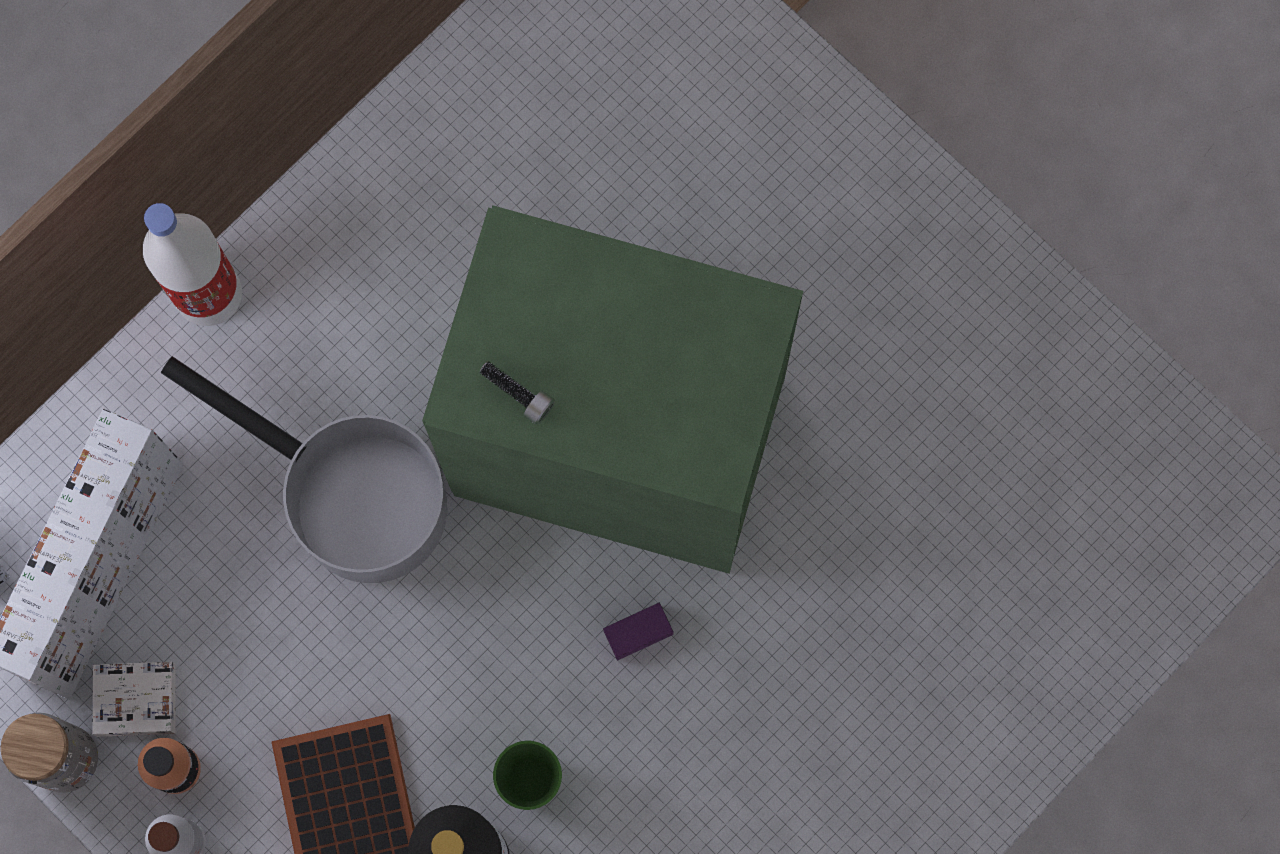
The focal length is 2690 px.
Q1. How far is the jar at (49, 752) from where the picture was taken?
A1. It's roughly 274 centimeters from the lens.

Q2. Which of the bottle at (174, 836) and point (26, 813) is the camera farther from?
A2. Point (26, 813), it's more distant.

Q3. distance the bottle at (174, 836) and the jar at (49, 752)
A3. Somewhere around 15 centimeters.

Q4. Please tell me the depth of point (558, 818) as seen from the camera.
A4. Close to 288 centimeters.

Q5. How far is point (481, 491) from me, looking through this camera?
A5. Maybe 286 centimeters.

